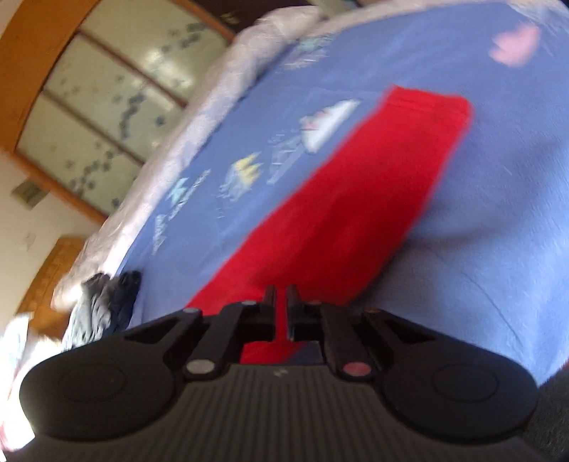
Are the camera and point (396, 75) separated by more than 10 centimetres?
Yes
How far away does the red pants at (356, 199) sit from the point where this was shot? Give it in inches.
6.8 inches
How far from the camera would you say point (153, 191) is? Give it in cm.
90.1 centimetres
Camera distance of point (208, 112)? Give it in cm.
81.2 centimetres
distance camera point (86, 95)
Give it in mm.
1570 millimetres
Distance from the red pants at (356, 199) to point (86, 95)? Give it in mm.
2438 millimetres
